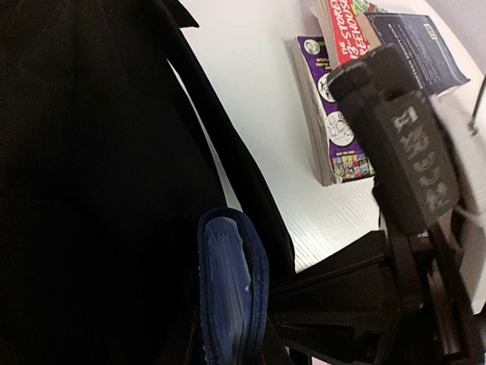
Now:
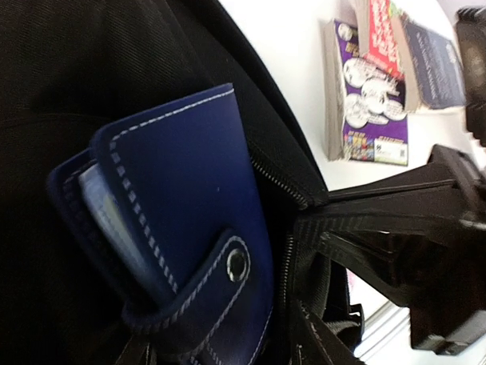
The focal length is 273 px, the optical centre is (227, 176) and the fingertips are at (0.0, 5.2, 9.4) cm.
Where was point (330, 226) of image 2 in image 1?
[282, 319]
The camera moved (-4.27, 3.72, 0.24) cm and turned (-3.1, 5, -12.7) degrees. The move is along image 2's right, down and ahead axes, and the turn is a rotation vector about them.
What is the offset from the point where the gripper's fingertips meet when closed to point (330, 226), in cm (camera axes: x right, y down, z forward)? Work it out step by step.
Match in image 1: (282, 319)
Lens distortion: significant, but it mostly cancels in the depth
With the camera's turn undone = (282, 319) rotated by (3.1, -5, 12.7) degrees = (227, 305)
Disparity in x = 227 - 330 = -103 px
Pixels from centre = 227 - 227 = 0 px
Depth = (focal length · move right - pixels from centre · move ahead) / disparity = (273 · (-4.27) - 0 · 0.24) / (-103) = (-1165.71 - 0) / (-103) = -1165.71 / (-103) = 11.3 cm
Right of the camera ≈ 4.6 cm
Down from the camera ≈ 2.2 cm
Offset = (right, down, depth) - fingertips = (4.6, 2.2, 11.3) - (0.0, 5.2, 9.4) = (4.6, -3.0, 1.9) cm
Between the fingers? no
